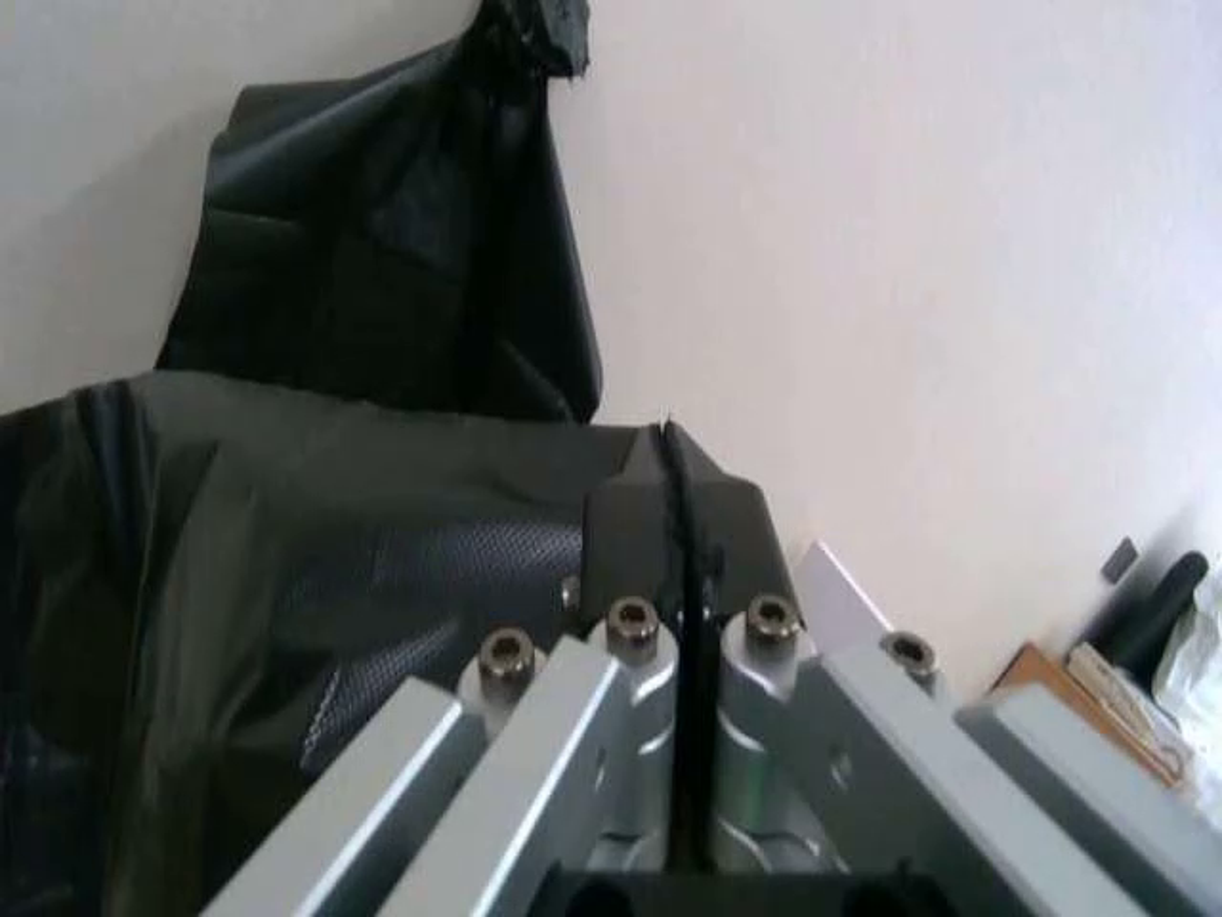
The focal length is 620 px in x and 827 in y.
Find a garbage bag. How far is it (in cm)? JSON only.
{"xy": [384, 258], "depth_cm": 38.8}
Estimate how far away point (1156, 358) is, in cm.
113.1
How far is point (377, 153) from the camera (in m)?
0.357
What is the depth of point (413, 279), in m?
0.407
